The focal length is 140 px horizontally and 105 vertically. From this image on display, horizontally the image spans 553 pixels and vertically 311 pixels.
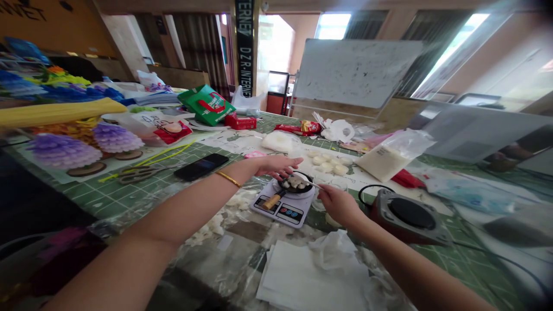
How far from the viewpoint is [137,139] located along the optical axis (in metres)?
0.454

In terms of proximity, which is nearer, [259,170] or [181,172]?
[259,170]

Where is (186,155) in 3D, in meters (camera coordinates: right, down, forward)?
(-0.361, -0.008, 0.529)

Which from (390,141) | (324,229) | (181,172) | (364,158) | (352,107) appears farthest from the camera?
(352,107)

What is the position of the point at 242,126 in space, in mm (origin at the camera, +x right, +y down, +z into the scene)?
(-223, -242, 817)

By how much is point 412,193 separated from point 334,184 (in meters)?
0.301

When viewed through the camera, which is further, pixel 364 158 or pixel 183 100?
pixel 183 100

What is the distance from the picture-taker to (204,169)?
467 mm

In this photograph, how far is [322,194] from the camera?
12.18 inches

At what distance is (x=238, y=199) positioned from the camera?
35.2cm

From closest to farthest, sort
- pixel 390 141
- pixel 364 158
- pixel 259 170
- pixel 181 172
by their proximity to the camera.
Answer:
pixel 259 170, pixel 181 172, pixel 390 141, pixel 364 158

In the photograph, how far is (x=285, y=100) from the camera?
2.951 m

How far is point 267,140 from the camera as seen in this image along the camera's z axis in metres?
0.633

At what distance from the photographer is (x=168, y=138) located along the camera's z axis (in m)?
0.551

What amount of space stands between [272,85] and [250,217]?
3.292 metres

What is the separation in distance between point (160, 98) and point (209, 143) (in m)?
0.650

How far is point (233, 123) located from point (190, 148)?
0.327 m

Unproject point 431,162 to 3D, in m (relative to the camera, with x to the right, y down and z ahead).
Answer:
(0.858, 0.043, 0.759)

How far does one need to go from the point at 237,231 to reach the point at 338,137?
79.7 cm

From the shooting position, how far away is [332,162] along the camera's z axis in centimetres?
56.7

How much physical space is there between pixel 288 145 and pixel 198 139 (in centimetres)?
43.9

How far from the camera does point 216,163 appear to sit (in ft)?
1.640

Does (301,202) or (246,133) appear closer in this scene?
(301,202)
